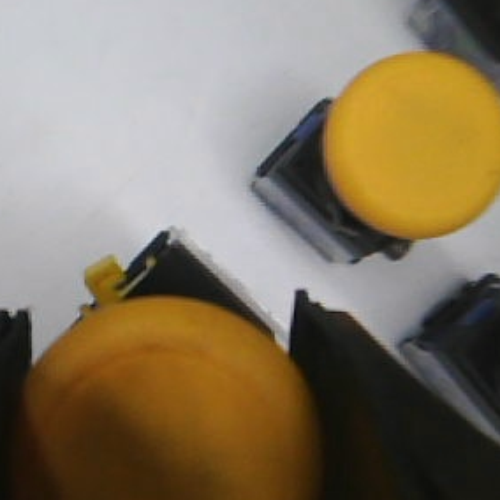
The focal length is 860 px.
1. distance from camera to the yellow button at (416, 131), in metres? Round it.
0.18
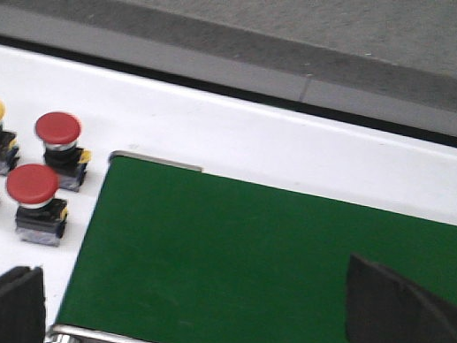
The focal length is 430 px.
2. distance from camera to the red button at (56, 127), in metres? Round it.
0.37
